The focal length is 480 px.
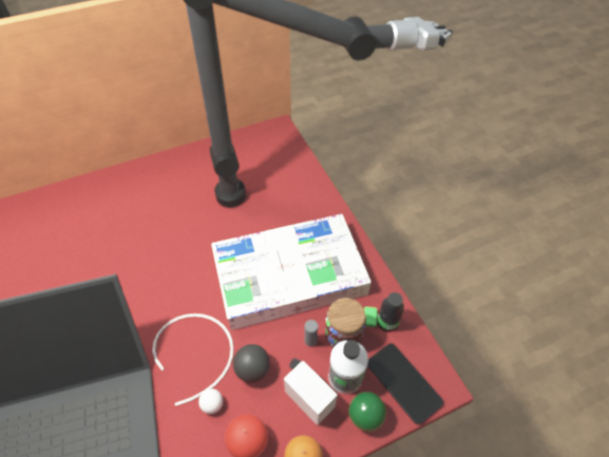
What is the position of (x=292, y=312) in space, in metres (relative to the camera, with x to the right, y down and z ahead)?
(-0.025, 0.178, 1.017)

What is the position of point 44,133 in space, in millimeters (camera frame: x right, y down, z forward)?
(-603, -221, 1126)

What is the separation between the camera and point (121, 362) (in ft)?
3.010

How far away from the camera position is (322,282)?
3.300 ft

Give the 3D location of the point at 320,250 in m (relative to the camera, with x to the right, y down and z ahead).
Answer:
(0.034, 0.048, 1.053)

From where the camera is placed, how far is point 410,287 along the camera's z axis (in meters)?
1.967

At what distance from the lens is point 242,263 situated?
1.033 m

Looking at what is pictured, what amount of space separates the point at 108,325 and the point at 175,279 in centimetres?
21.9

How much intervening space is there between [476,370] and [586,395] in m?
0.383

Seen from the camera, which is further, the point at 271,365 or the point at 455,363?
the point at 455,363

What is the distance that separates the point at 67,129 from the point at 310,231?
0.625 metres

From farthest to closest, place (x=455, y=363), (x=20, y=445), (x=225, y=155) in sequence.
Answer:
(x=455, y=363)
(x=225, y=155)
(x=20, y=445)

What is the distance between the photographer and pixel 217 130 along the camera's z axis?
3.303 feet

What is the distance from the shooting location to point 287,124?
4.515ft

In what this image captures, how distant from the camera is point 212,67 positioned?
0.887 metres

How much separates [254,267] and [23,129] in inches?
24.27

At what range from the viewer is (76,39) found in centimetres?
99.8

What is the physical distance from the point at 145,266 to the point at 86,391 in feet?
0.945

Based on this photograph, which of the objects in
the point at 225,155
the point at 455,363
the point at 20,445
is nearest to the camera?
the point at 20,445

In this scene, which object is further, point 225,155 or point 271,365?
point 225,155

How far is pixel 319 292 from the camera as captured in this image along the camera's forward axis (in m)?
0.991

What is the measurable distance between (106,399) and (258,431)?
30.3cm
